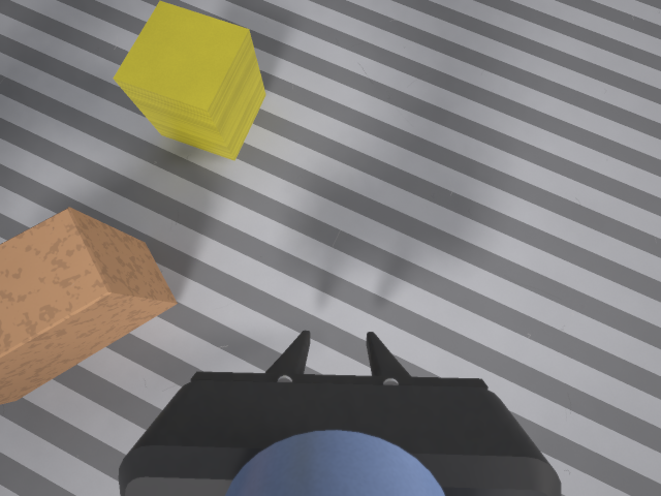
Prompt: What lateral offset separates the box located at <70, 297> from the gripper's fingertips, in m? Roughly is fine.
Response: Maybe 0.10 meters left.

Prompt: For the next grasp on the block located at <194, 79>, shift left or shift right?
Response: Left.

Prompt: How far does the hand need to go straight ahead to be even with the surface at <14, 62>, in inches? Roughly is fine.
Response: Around 3 inches forward.

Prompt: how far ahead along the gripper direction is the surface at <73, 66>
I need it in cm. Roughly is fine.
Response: Still 8 centimeters.

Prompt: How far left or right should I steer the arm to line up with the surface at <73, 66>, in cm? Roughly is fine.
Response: 17 centimeters left, more or less.

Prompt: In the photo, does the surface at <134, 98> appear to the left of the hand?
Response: Yep.

